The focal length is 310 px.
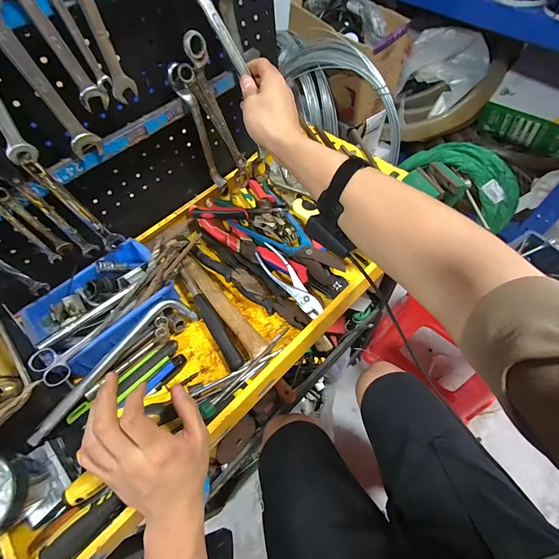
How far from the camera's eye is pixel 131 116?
434mm

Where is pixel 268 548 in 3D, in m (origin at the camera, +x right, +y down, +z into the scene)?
(-0.016, 0.430, 0.497)

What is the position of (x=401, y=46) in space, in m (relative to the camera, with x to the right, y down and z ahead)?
(0.396, -0.753, 0.985)

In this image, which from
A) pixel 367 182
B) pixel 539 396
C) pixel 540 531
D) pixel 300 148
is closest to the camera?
pixel 539 396

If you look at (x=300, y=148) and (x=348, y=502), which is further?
(x=348, y=502)

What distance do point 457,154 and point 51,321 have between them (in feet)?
4.36

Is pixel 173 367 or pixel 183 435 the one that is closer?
pixel 183 435

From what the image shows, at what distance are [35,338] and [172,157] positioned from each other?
35.0 cm

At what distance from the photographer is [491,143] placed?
118.5 cm

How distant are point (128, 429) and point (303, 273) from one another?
32.3 cm

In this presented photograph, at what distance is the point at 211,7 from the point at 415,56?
996 millimetres

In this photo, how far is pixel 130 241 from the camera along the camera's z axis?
539 mm

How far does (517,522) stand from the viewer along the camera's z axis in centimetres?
42.7

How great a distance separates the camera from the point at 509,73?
1.09 metres

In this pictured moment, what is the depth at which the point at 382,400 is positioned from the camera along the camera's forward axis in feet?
1.95

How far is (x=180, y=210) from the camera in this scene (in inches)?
23.12

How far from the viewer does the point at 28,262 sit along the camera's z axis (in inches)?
17.73

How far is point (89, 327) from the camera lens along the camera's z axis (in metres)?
0.48

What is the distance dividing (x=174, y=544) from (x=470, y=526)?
0.40 m

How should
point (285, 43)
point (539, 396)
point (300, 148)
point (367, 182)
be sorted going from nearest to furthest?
point (539, 396) → point (367, 182) → point (300, 148) → point (285, 43)

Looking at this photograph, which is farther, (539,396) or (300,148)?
(300,148)

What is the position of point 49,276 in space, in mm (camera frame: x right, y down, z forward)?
(-347, -5, 474)

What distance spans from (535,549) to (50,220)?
776mm
